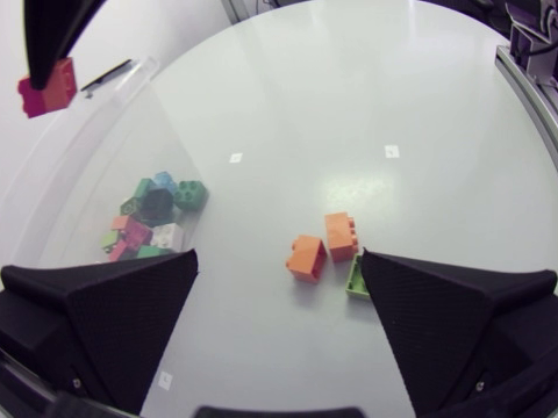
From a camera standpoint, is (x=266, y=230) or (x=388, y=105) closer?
(x=266, y=230)

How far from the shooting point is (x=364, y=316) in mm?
193

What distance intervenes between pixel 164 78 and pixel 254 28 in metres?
0.305

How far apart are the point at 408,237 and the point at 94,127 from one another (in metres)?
0.266

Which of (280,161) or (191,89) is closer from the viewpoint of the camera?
(280,161)

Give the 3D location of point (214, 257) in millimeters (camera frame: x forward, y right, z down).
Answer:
(267, -67, 51)

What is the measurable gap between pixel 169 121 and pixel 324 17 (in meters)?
0.568

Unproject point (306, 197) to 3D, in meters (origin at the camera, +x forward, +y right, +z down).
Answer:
(0.272, 0.028, -0.011)

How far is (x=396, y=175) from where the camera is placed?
0.250 meters

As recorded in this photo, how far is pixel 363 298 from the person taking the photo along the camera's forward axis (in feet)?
0.650

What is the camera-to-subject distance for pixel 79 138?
0.439 ft

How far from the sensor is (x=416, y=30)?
1.328 ft

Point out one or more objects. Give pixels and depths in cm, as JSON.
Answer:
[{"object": "orange bricks", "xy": [307, 257], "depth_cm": 20.4}]

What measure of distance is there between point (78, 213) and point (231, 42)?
67.6cm

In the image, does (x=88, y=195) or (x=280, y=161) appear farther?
(x=280, y=161)

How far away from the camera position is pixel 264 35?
1.913 feet

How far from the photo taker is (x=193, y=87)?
52.0cm

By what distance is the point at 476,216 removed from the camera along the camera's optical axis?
19.9cm
